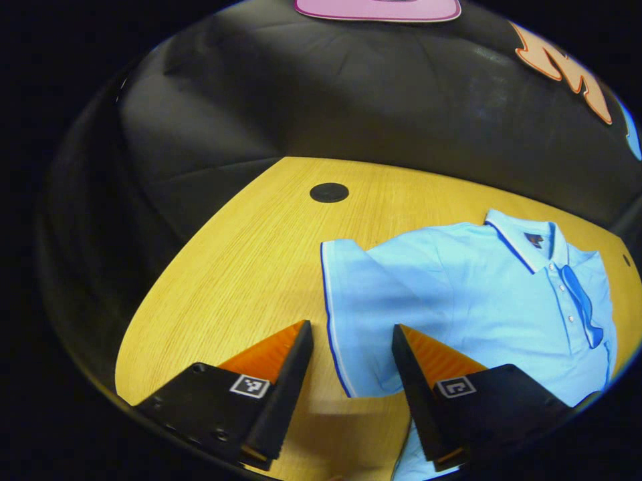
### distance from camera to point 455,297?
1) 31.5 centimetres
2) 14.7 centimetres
2

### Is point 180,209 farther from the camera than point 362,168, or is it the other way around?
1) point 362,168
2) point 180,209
2

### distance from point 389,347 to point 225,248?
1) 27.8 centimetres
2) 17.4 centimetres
2

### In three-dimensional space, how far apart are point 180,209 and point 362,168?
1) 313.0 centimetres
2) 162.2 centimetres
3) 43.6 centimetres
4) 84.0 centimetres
3

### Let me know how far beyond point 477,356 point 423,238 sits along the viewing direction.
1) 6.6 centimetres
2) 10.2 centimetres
2

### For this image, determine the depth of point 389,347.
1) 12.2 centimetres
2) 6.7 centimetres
1

